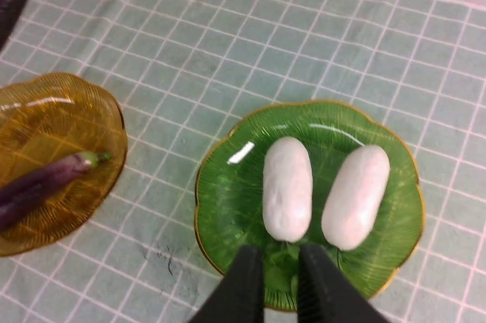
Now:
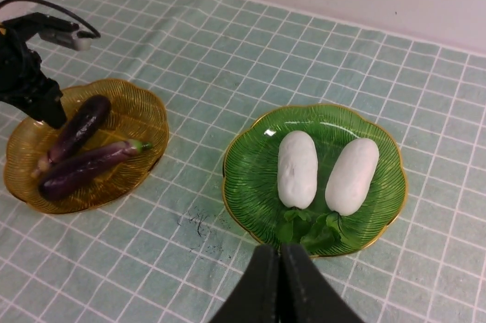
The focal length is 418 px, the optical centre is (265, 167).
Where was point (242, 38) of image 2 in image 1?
[219, 4]
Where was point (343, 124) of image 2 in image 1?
[345, 127]
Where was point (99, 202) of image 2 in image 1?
[51, 234]
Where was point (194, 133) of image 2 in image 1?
[162, 137]
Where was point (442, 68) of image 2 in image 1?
[472, 39]
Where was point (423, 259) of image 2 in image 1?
[443, 303]
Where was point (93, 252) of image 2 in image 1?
[47, 295]
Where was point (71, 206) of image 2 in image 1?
[19, 238]
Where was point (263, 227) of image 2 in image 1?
hidden
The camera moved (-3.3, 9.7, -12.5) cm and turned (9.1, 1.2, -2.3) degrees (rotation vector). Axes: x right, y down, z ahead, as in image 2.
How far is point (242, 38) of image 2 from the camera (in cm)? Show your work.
Match in image 1: (219, 4)
Lens distortion: small
Without the rotation = (219, 4) rotated by (-9.1, -1.2, 2.3) degrees = (217, 75)
Shift in y = 75 - 38 = 37 px
Pixels from centre = 75 - 167 = -92 px
Depth = (focal length × move down - pixels from centre × move ahead) / shift = (418 × 9.7 - (-92) × (-12.5)) / 37 = (4054.6 - 1150) / 37 = 2904.6 / 37 = 78.5 cm
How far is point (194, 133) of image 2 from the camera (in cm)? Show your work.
Match in image 1: (162, 137)
Lens distortion: small
Without the rotation = (162, 137) rotated by (-9.1, -1.2, 2.3) degrees = (153, 199)
Shift in y = 199 - 133 = 66 px
Pixels from centre = 199 - 167 = 32 px
Depth = (focal length × move down - pixels from centre × move ahead) / shift = (418 × 9.7 - 32 × (-12.5)) / 66 = (4054.6 - (-400)) / 66 = 4454.6 / 66 = 67.5 cm
